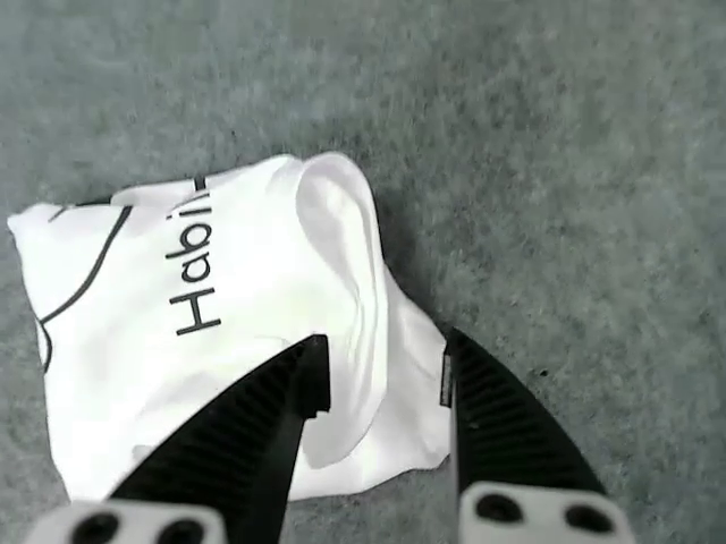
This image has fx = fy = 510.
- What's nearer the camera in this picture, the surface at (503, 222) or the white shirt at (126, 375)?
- The white shirt at (126, 375)
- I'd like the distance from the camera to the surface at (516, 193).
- 248 mm
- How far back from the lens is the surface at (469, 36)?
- 247 mm
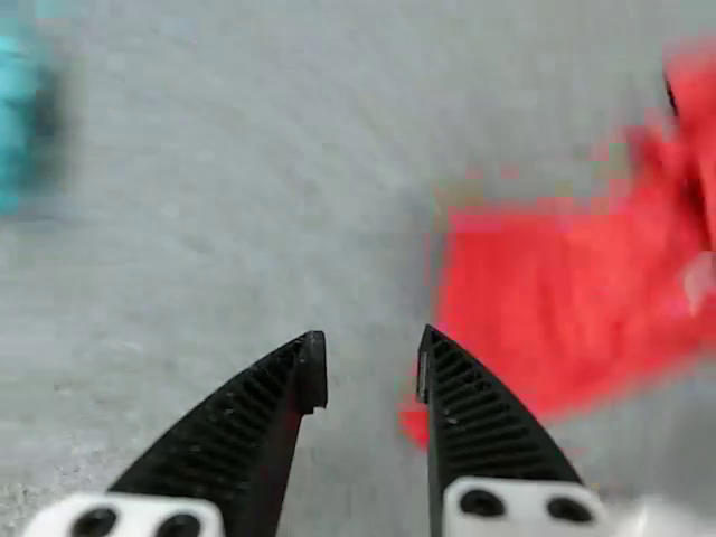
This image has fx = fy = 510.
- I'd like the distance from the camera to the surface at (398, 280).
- 312 mm
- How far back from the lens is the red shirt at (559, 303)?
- 320 mm
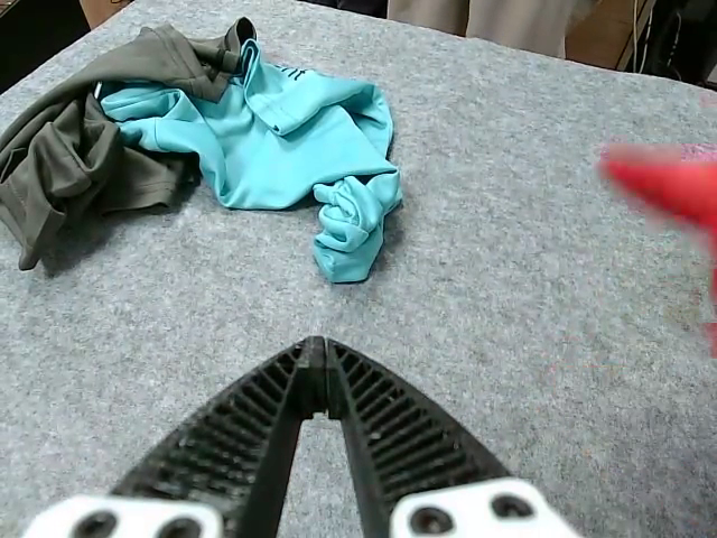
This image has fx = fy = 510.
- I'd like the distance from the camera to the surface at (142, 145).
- 382 mm
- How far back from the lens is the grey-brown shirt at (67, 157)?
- 341 mm
